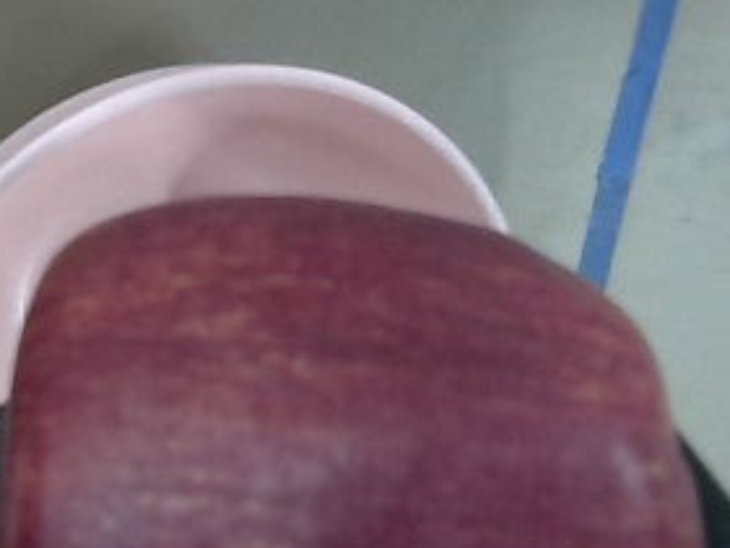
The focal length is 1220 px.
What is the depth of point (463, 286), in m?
0.122
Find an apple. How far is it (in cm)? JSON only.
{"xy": [349, 505], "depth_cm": 10.7}
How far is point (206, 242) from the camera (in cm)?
12.4
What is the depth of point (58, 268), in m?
0.129
